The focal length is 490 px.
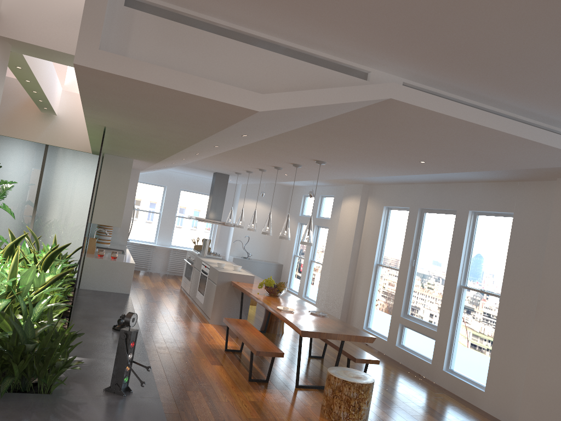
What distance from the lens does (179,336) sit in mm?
6521

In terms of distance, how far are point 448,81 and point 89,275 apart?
5576mm

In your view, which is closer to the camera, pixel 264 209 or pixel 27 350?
pixel 27 350

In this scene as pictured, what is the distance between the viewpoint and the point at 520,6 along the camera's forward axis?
186cm

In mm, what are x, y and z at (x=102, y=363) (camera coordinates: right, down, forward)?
(-1437, 1234, 3914)

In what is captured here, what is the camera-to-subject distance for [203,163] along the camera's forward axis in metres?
8.35

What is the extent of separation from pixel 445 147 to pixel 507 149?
44cm

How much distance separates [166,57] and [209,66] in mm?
218

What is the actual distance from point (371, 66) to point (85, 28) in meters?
1.52

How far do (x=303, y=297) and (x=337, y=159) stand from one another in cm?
600

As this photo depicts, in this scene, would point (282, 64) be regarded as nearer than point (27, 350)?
Yes

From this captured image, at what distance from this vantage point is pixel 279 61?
8.58ft

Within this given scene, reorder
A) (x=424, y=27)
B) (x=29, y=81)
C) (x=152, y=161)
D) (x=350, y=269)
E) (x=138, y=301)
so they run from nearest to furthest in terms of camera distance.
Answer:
(x=424, y=27)
(x=29, y=81)
(x=152, y=161)
(x=138, y=301)
(x=350, y=269)

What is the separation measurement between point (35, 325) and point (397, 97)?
3.31m

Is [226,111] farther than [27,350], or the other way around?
[27,350]

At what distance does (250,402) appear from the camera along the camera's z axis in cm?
464

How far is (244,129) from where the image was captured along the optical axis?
334 centimetres

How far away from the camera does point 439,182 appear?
700cm

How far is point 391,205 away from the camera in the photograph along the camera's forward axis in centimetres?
814

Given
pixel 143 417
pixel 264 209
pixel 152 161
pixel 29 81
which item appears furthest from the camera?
pixel 264 209

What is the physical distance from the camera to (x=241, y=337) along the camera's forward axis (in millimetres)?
5553

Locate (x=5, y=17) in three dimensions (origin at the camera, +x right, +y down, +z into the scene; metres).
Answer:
(-1.71, -1.20, 3.02)

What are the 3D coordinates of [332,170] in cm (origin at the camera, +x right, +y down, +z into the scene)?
(67, -52, 628)
